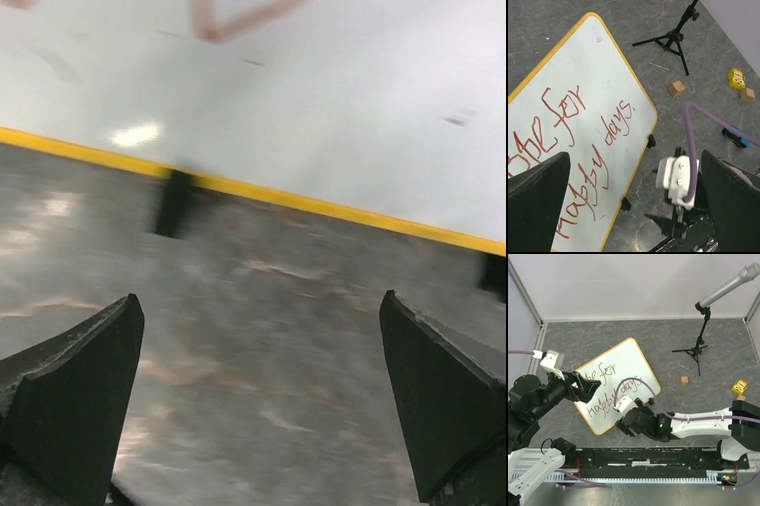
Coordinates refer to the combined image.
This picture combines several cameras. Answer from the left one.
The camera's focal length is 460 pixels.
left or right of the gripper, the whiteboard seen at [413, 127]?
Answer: right
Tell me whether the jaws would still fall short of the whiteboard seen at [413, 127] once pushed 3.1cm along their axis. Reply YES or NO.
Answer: YES
